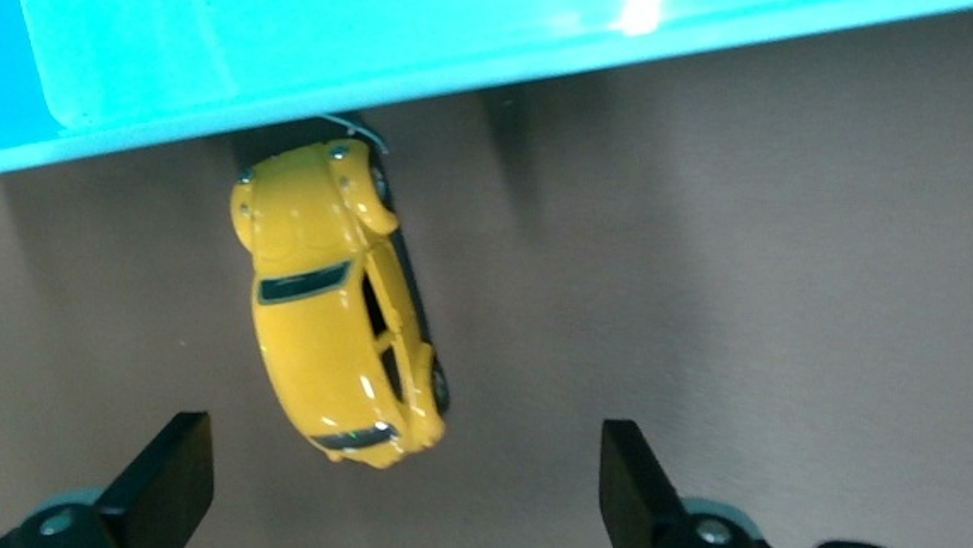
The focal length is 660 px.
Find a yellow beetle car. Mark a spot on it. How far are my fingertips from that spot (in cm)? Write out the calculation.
Where the fingertips would meet: at (407, 455), depth ~ 16.4 cm
Yellow beetle car: at (354, 369), depth ~ 19.3 cm
Forward = object depth - fingertip depth = 19.3 - 16.4 = 2.9 cm
Right of the fingertips ~ -1.7 cm
Down from the fingertips ~ -1.4 cm
Straight-line distance = sqrt(forward**2 + right**2 + down**2) = sqrt(2.9**2 + (-1.7)**2 + (-1.4)**2) = 3.6 cm
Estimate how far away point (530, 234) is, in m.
0.211
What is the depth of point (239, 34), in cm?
21.5
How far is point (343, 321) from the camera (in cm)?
19.1
